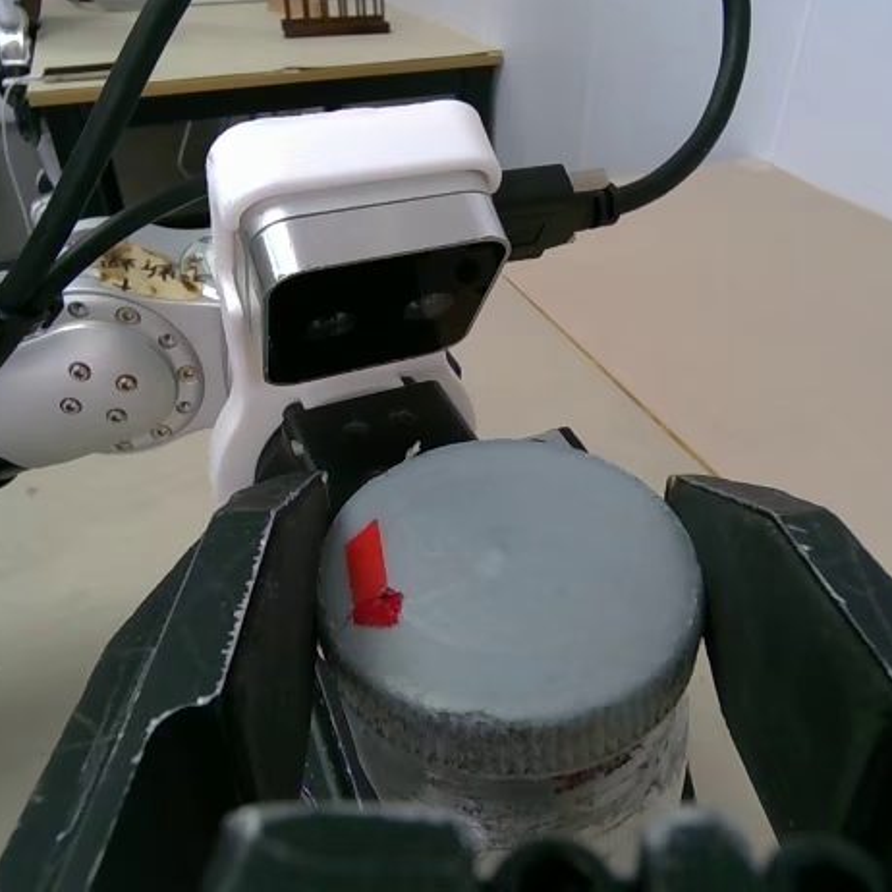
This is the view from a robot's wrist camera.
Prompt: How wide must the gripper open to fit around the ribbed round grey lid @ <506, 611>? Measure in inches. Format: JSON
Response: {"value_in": 1.7}

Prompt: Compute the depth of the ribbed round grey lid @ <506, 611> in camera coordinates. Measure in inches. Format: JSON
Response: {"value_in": 3.3}

